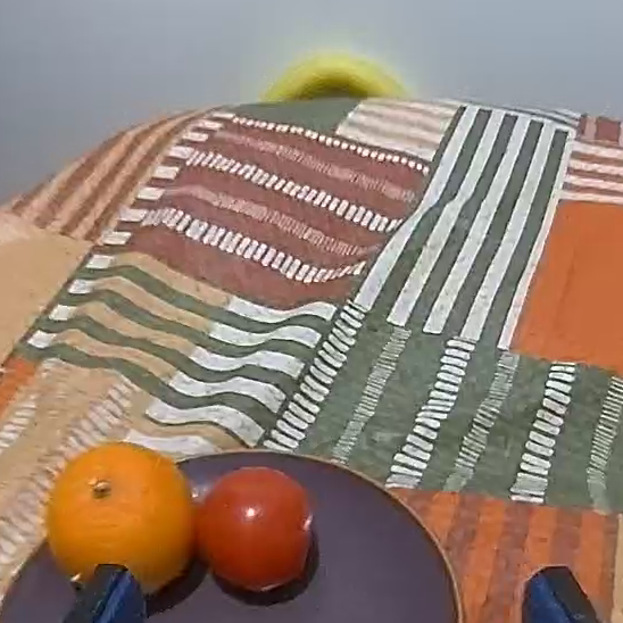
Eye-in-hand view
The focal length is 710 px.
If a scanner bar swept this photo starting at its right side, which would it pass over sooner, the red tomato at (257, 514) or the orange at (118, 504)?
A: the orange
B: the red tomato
B
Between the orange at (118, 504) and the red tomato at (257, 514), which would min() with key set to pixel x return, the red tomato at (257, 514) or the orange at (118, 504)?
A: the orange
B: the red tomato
A
